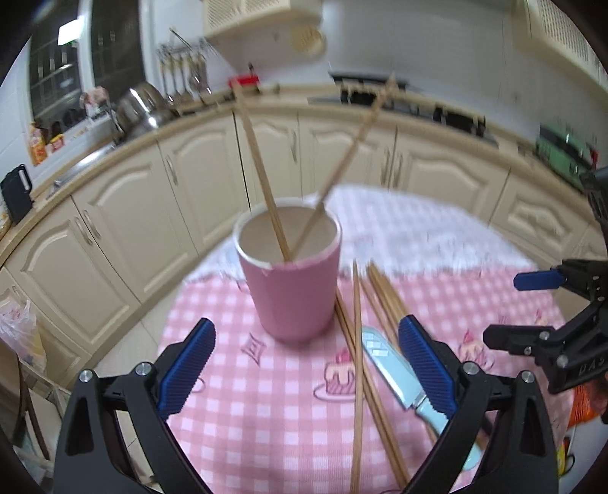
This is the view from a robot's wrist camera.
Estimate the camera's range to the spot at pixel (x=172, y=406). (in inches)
Close to 2.4 inches.
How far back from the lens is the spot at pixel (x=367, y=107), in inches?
I'd estimate 28.8 inches.
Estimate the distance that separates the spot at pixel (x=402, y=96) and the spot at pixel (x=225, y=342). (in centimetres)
Approximately 95.7 centimetres.
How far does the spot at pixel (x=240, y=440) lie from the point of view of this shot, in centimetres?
Roughly 14.7 centimetres from the viewpoint.
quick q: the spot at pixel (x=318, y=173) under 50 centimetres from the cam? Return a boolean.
false
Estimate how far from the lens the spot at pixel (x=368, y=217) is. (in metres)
Depth: 0.355 metres.
